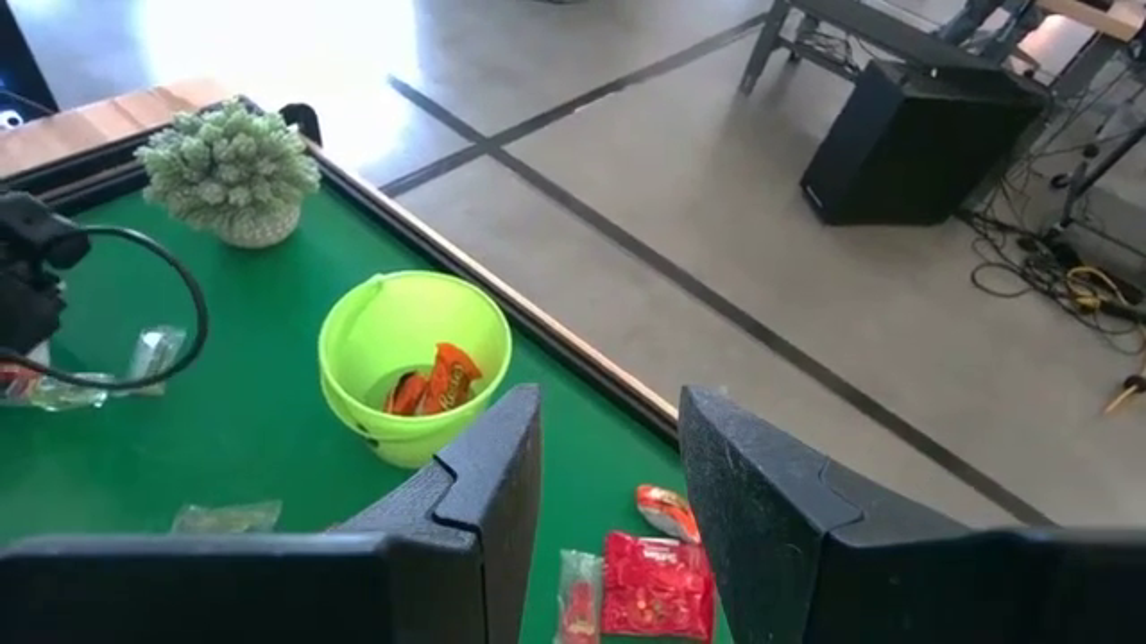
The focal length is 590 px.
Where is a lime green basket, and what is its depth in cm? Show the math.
Position in the image: (412, 310)
Edges: (344, 422), (478, 288)
Span in the image = sqrt((478 - 344)**2 + (422 - 288)**2) = 190 px
True span ~ 15.3 cm
Depth = focal length * true span / span in the image = 590 * 15.3 / 190 = 47.5 cm
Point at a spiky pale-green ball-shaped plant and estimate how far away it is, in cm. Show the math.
Position in the image: (233, 169)
Edges: (213, 109), (240, 217)
Span in the image = sqrt((240 - 213)**2 + (217 - 109)**2) = 111 px
True span ~ 10.6 cm
Depth = focal length * true span / span in the image = 590 * 10.6 / 111 = 56.3 cm
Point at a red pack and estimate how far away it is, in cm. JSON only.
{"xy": [658, 573], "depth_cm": 47.7}
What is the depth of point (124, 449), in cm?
47.7
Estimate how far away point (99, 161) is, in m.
0.67
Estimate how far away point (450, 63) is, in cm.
263.1
